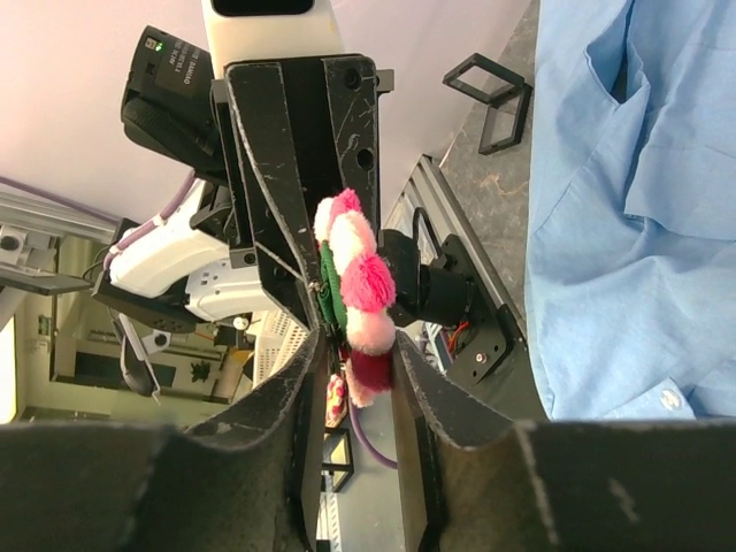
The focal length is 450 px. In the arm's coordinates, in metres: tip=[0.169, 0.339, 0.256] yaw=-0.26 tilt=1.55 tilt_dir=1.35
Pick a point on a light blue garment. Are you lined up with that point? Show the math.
Light blue garment: pixel (633, 250)
Spot straight below the gripper: (360, 339)
Offset right in the picture ≈ -0.011 m, after correcting for the viewing angle (in raw pixels, the point is right of the landing spot)
Offset up in the picture ≈ 0.133 m
Picture right, in the arm's axes = (cos(yaw), sin(yaw)) = (cos(-0.26), sin(-0.26)) = (0.966, -0.257)
Picture up, in the arm's axes = (-sin(yaw), cos(yaw)) = (0.257, 0.966)
Move = offset right × picture right + offset up × picture up = -0.011 × (0.966, -0.257) + 0.133 × (0.257, 0.966) = (0.024, 0.131) m
Target = tip + move = (0.169, 0.339) + (0.024, 0.131) = (0.193, 0.470) m
Distance to move = √(0.024² + 0.131²) = 0.133 m
Lined up (within 0.02 m)? 0.133 ≥ 0.02, so no
